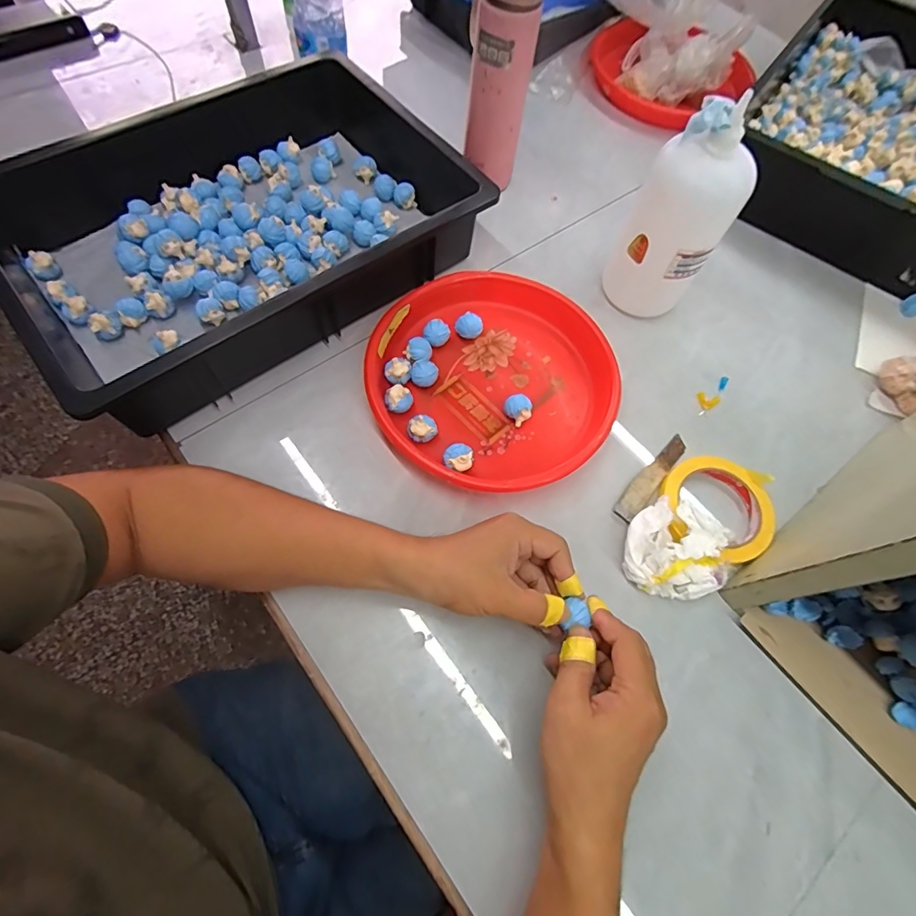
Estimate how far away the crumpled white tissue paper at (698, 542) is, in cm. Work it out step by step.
Edges: (621, 567), (735, 567)
Actual size ≈ 10.3 cm
Apparent size = 735 - 621 = 114 px
Focal length ≈ 480 px
Depth = focal length * actual size / apparent size = 480 * 10.3 / 114 = 43.4 cm
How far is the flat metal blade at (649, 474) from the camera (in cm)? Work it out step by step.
Edges: (683, 441), (619, 517)
Actual size ≈ 10.0 cm
Apparent size = sqrt((683 - 619)^2 + (517 - 441)^2) = 99 px
Depth = focal length * actual size / apparent size = 480 * 10.0 / 99 = 48.5 cm
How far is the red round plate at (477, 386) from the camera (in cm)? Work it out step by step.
Edges: (363, 381), (621, 381)
Actual size ≈ 26.9 cm
Apparent size = 621 - 363 = 258 px
Depth = focal length * actual size / apparent size = 480 * 26.9 / 258 = 50.0 cm
